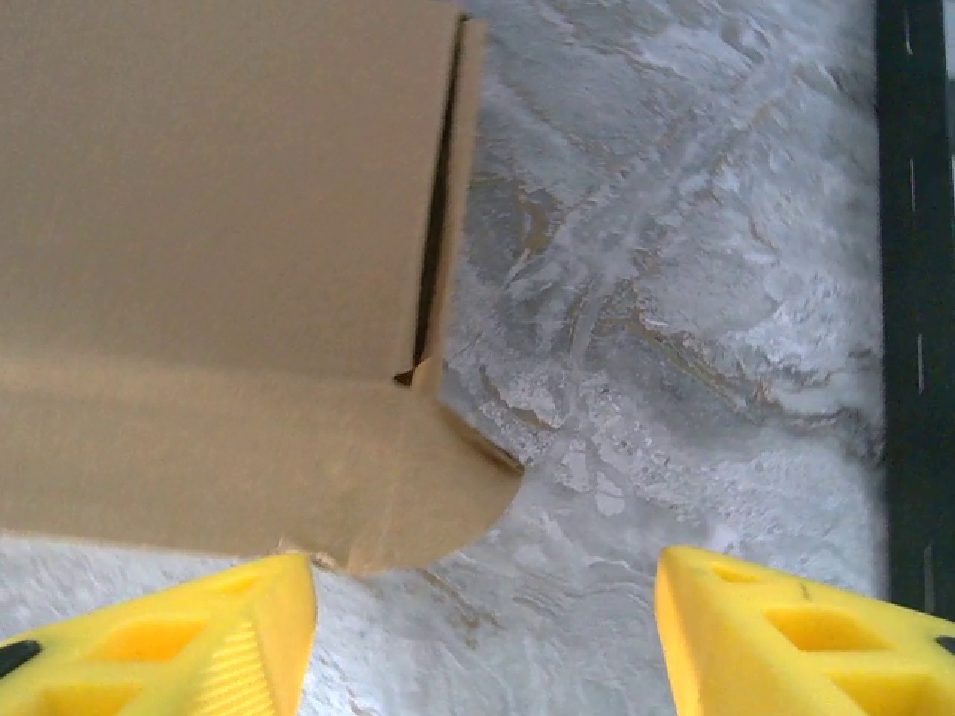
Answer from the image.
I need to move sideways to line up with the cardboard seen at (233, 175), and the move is 7.9 cm left.
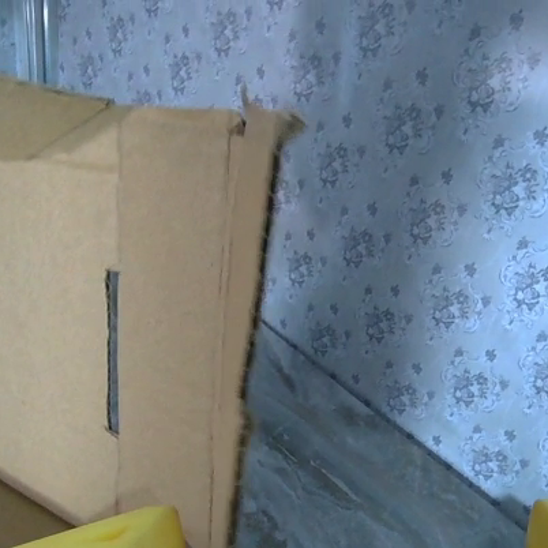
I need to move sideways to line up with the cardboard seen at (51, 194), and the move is 9.8 cm left.
